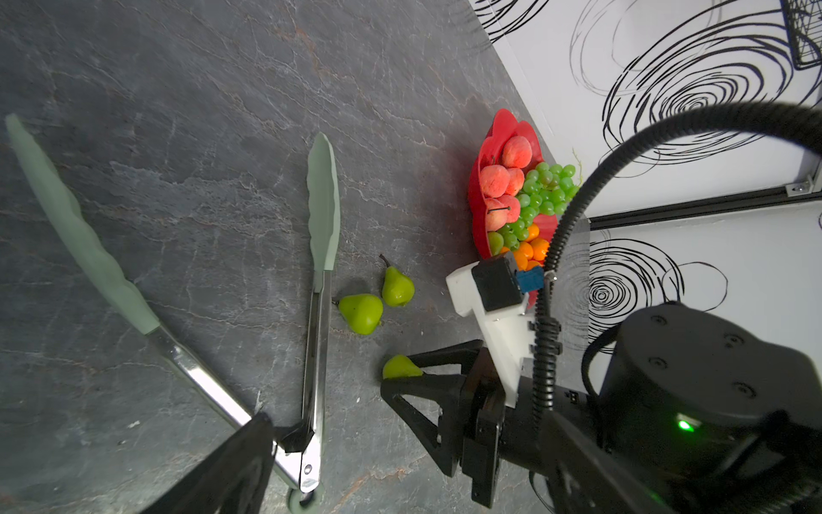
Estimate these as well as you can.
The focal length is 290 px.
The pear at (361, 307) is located thirteen centimetres from the end effector's fingertips.
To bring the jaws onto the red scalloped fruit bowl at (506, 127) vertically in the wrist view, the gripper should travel six centimetres up.
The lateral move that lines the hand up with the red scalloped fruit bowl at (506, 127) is fourteen centimetres to the right.
